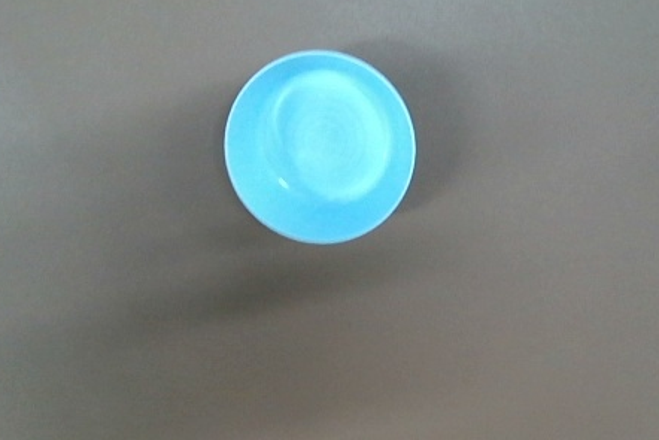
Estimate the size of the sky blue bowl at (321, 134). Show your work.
True size: about 12.0 cm
Edge pixels: (320, 51), (320, 242)
Size in pixels = 242 - 51 = 191 px
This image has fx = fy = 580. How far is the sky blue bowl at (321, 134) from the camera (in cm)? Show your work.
Distance from the camera = focal length * true size / size in pixels = 580 * 12.0 / 191 = 36.4 cm
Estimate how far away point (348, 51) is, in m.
0.380
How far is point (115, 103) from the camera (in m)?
0.393
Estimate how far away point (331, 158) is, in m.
0.407
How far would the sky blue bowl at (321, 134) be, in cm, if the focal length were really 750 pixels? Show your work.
Distance from the camera = focal length * true size / size in pixels = 750 * 12.0 / 191 = 47.1 cm
